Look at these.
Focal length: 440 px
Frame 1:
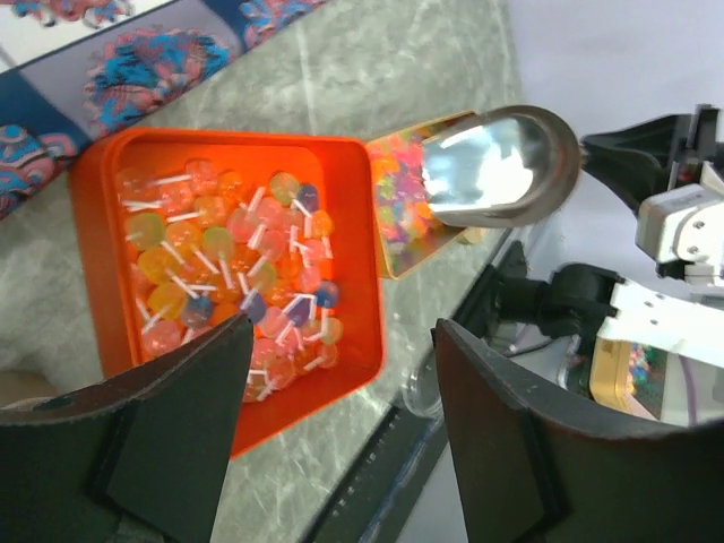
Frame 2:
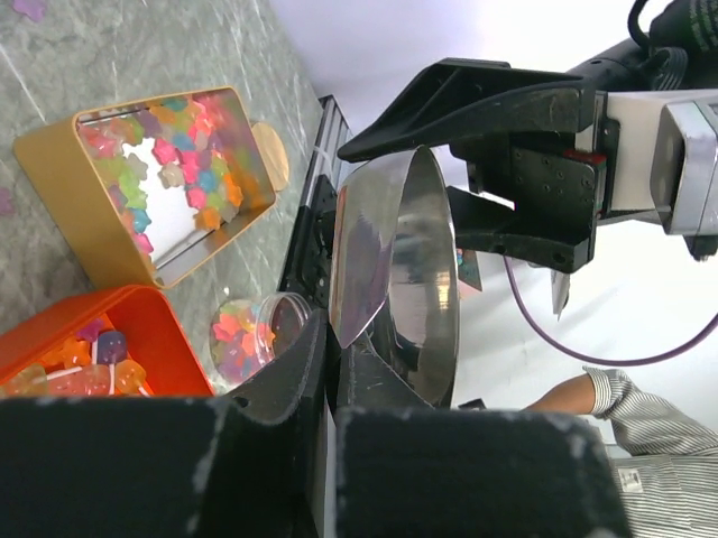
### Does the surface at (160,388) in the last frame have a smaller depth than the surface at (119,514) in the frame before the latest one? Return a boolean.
False

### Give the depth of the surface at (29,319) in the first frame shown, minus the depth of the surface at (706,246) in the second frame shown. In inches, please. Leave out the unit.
2

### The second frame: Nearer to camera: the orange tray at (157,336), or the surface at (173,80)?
orange tray at (157,336)

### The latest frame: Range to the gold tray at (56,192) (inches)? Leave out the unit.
10

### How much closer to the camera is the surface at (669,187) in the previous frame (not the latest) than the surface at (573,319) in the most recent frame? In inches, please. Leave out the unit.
37

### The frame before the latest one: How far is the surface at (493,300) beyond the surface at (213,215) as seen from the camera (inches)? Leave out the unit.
12

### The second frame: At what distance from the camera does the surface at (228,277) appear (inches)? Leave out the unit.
17

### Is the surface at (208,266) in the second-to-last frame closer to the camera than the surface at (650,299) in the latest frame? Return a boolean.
True

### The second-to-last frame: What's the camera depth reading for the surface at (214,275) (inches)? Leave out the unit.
11

